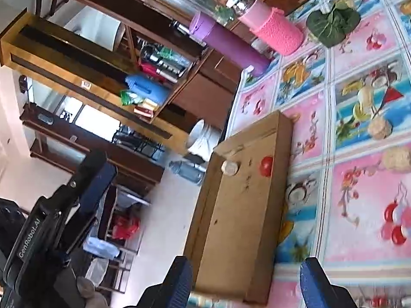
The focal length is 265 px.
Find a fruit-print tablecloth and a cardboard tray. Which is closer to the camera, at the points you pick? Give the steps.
Fruit-print tablecloth: at (378, 266), depth ≈ 22.8 cm
Cardboard tray: at (240, 219), depth ≈ 44.1 cm
Depths: 22.8 < 44.1
Closer to the camera: fruit-print tablecloth
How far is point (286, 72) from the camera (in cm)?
53.3
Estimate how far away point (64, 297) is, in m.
0.18
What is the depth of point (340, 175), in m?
0.31
